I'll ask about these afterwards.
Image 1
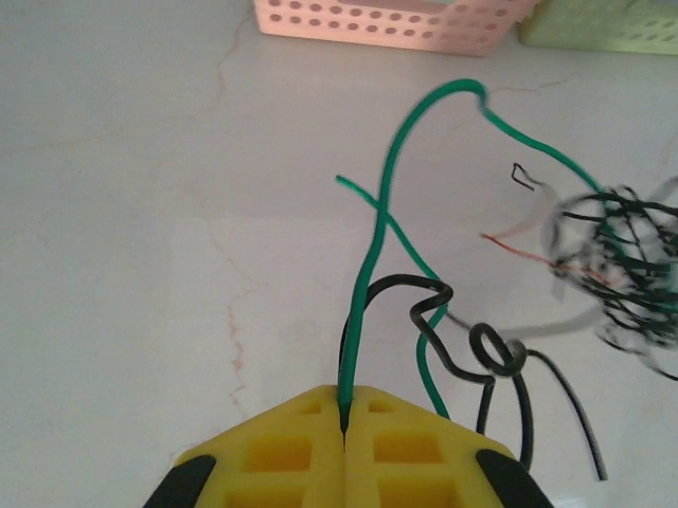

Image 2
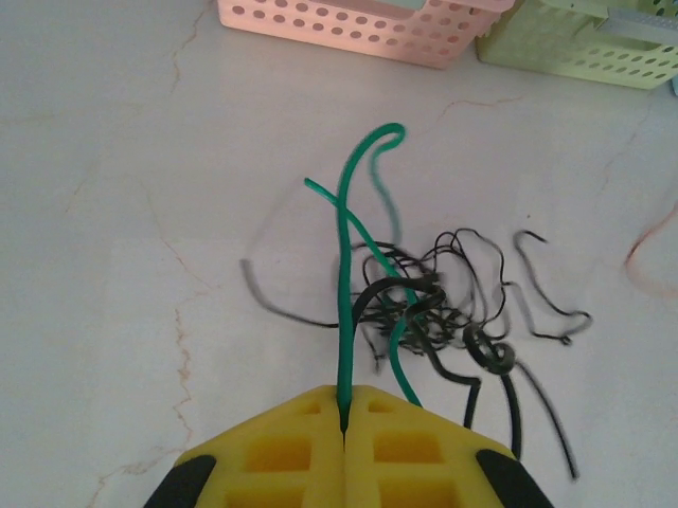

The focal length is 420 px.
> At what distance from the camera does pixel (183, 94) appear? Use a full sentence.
From where the picture was taken, pixel (183, 94) is about 30.0 centimetres away.
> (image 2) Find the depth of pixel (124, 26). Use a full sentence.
The distance between the lens and pixel (124, 26) is 30.3 centimetres.
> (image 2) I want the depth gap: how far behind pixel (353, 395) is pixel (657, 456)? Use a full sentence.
Relative to pixel (353, 395), pixel (657, 456) is further back by 23.2 centimetres.
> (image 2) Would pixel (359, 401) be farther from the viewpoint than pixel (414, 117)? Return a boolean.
false
